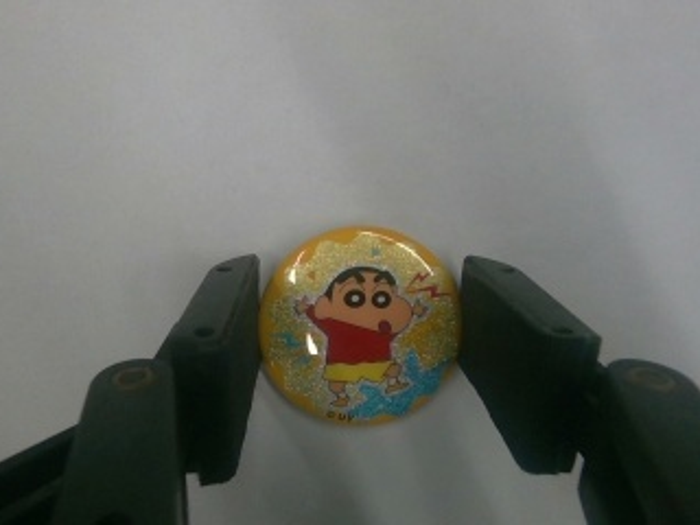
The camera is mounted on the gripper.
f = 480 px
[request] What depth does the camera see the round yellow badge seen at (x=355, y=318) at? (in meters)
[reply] 0.102 meters.
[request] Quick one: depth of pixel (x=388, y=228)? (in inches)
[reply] 4.3 inches.
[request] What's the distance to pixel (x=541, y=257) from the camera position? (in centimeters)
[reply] 11.2 centimeters.
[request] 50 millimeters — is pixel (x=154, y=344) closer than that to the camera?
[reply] Nope.
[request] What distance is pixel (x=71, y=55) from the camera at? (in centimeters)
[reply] 10.2 centimeters.
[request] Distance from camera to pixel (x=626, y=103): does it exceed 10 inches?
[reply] Nope.
